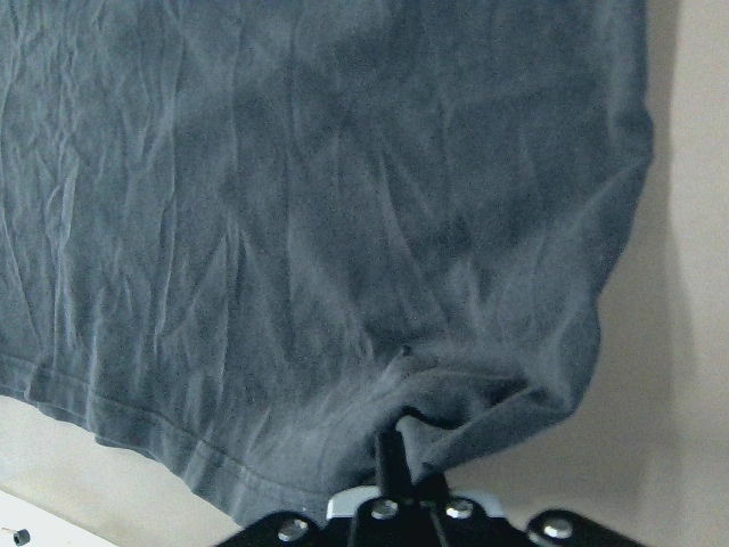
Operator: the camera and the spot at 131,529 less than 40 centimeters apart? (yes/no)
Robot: yes
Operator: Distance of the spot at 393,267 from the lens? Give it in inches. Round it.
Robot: about 7 inches
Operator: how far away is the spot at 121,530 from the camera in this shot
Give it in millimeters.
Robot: about 279 millimeters
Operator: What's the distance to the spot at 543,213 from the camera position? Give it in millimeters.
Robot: about 161 millimeters
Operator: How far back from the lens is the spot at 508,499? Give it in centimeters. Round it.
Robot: about 17 centimeters
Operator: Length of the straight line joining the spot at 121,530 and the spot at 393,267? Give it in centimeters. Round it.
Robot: about 22 centimeters
